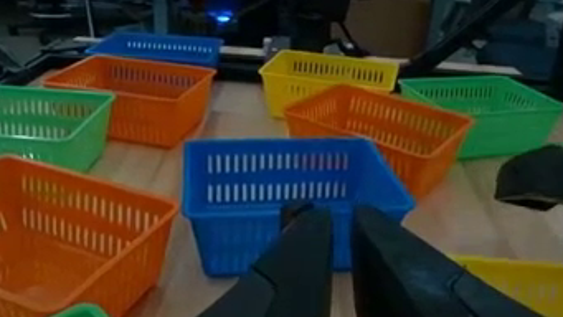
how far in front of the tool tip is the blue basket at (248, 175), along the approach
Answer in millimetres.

327 millimeters

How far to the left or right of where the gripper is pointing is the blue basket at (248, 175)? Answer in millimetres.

57 millimeters to the left

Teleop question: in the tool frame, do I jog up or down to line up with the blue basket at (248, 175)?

down

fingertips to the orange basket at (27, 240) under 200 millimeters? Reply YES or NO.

NO

